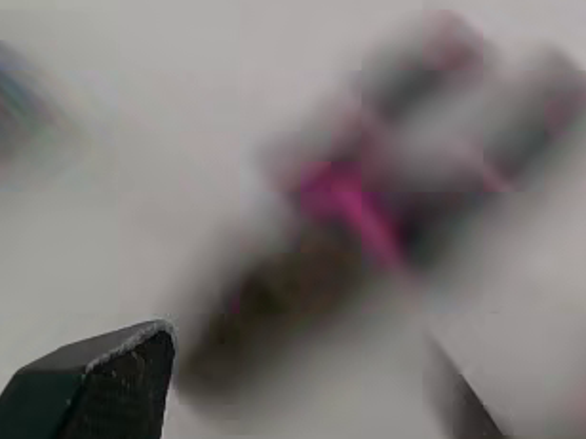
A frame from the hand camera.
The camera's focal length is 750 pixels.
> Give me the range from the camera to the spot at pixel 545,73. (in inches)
10.0 inches
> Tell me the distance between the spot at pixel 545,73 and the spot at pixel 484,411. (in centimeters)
13.8 centimeters
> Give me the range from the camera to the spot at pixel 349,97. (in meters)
0.253 meters
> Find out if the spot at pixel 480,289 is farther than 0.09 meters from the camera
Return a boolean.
true
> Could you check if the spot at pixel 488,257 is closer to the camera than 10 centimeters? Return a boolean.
false
